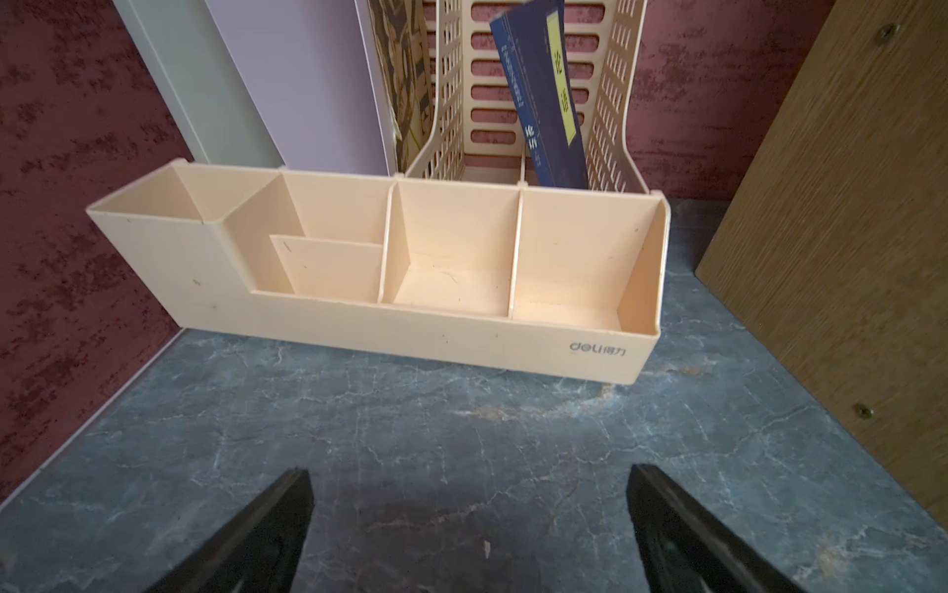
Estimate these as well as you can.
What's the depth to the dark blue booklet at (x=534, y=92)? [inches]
About 8.9 inches.
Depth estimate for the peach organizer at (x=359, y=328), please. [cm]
About 21.4 centimetres.
